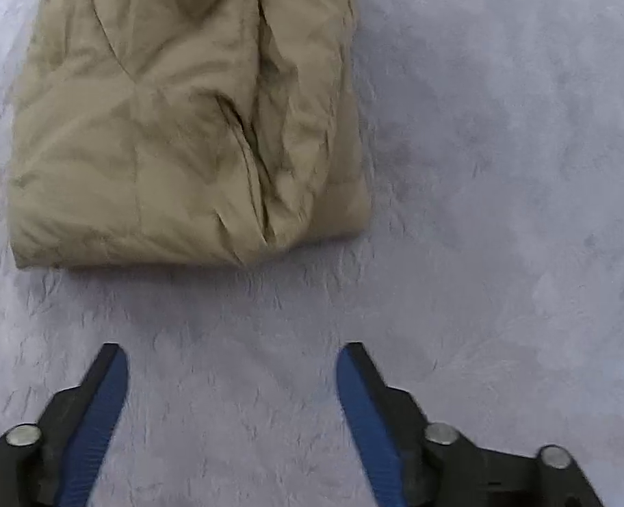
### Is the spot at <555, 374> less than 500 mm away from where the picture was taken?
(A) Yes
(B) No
A

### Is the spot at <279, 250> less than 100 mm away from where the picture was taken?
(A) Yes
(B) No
B

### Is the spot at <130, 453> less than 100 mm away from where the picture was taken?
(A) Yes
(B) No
B

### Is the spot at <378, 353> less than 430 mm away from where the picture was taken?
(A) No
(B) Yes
B

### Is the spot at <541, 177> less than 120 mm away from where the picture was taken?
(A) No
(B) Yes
A

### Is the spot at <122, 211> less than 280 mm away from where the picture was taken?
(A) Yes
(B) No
A

